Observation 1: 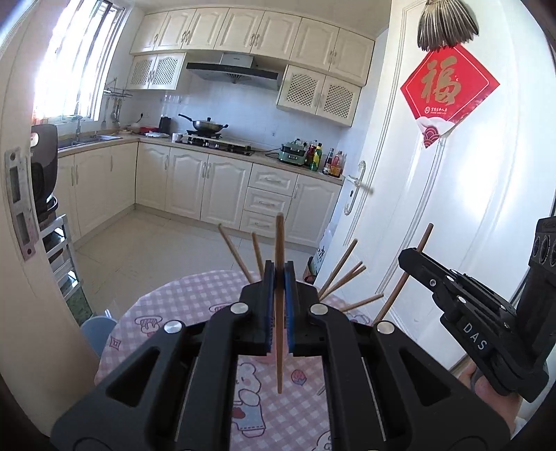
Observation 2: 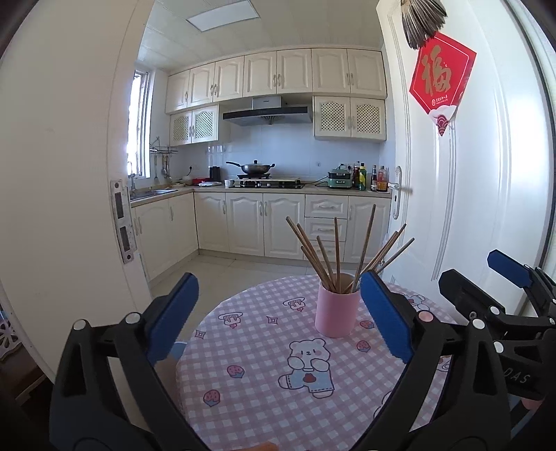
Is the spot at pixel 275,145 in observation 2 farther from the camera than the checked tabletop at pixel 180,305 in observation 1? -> Yes.
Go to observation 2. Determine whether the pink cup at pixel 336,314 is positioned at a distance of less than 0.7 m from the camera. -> Yes.
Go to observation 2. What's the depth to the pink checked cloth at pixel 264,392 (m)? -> 0.23 m.
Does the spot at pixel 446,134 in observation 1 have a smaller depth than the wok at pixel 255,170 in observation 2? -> Yes.
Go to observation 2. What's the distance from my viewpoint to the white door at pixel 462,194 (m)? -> 0.45 m.
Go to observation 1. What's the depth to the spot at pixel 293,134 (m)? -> 2.20 m.
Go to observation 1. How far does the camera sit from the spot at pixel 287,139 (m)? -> 2.22 m.
